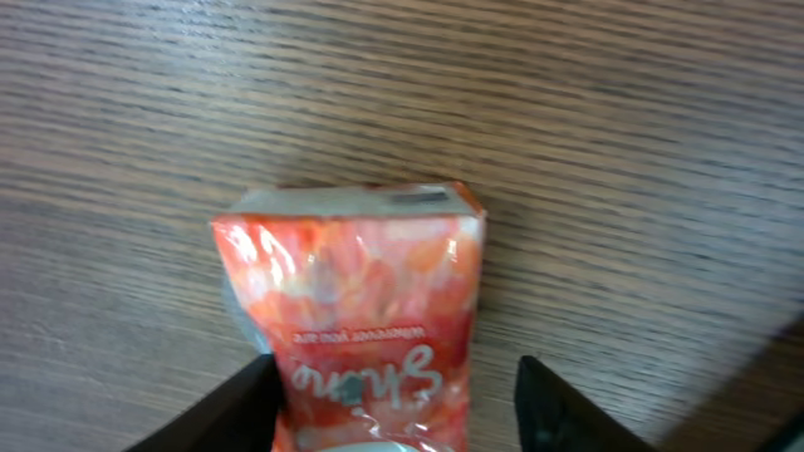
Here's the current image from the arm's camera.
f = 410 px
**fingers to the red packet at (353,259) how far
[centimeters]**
3.5

